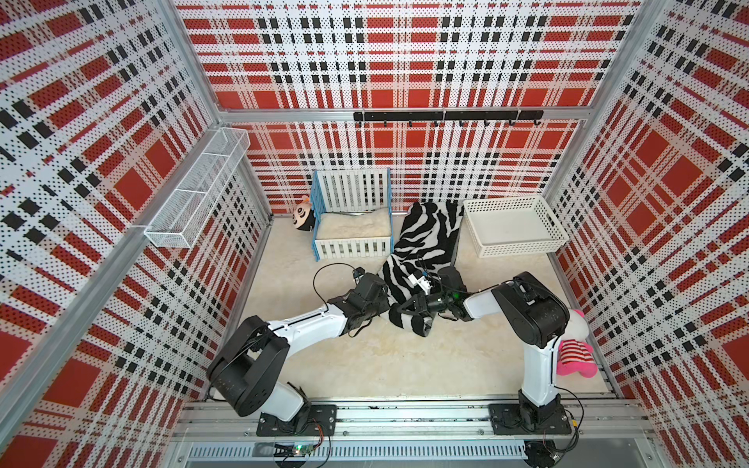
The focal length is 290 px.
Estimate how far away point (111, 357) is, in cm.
58.0
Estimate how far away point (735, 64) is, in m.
0.55
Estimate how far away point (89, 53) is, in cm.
54.1
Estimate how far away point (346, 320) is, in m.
0.62
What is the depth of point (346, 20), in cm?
73.7
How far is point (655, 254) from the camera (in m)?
0.72
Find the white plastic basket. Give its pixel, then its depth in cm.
(537, 231), 118.2 cm
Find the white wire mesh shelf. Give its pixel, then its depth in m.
(203, 192), 0.709 m
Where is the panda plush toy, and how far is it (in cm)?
(303, 217), 111.3 cm
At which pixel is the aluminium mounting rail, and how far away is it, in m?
(365, 433), 0.743 m
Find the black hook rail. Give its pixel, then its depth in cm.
(513, 116), 90.5 cm
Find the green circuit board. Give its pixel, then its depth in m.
(281, 450), 0.735 m
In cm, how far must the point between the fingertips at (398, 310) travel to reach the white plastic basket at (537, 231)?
69.4
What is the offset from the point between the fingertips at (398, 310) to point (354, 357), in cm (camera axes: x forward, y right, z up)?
-4.8, -13.1, -12.8
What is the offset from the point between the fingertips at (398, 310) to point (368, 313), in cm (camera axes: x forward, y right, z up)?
-17.7, -7.9, 3.5
